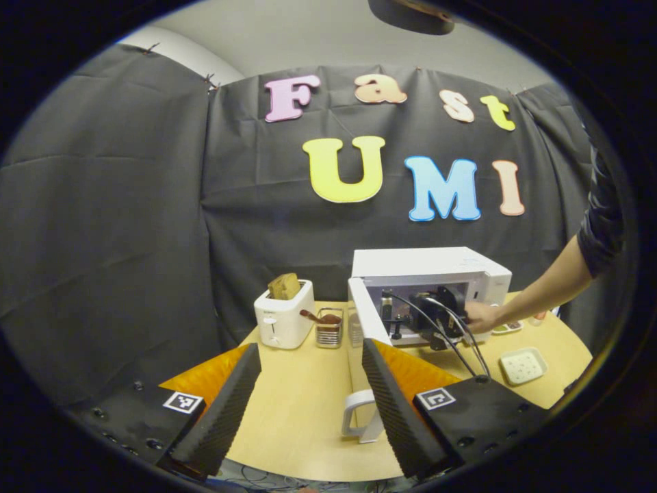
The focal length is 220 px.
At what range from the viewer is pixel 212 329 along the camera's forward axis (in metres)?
0.82

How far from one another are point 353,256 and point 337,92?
3.015 feet

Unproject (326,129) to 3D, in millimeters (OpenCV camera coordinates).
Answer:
(1, -599, 862)

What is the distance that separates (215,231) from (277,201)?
1.042 feet

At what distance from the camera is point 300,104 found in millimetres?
848

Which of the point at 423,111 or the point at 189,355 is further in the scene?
the point at 423,111

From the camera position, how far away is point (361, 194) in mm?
877

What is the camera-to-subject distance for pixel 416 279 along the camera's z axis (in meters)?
0.48

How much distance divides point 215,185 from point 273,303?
0.68m

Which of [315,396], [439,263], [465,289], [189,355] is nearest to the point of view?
[315,396]

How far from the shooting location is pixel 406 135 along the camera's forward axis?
84.7cm

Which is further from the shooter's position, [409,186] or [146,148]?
[409,186]

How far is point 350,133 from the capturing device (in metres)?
0.86

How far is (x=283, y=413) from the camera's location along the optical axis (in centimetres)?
32.7

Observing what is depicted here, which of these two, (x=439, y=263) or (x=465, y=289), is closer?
(x=465, y=289)

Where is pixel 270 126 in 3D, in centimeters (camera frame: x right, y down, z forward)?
(-25.6, -64.3, 85.8)

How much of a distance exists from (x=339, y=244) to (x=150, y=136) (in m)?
0.93

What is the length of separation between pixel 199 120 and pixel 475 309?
4.337 ft

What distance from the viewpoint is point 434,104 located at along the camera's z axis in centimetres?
78.0

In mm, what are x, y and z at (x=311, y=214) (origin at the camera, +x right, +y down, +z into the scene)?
(-70, -148, 883)

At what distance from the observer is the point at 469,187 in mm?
854

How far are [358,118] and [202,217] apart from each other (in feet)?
2.89

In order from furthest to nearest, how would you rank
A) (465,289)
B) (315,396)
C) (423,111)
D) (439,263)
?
(423,111) → (439,263) → (465,289) → (315,396)
